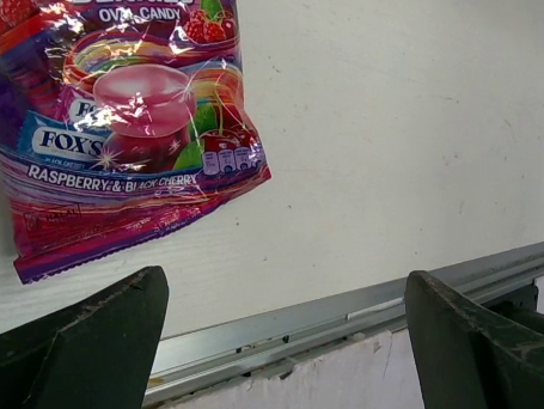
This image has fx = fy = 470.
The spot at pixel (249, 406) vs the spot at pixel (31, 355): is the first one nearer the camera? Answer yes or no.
No.

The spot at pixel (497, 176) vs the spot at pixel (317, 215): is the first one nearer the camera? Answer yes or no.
No.

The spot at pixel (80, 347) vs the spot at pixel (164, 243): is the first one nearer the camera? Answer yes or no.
Yes.

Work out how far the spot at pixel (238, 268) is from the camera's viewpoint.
Around 292 mm.

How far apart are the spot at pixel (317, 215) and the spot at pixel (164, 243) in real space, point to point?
Around 115 mm.

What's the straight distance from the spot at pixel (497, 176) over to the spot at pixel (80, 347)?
Around 484 mm.

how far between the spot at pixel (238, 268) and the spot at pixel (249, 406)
Around 95 mm.

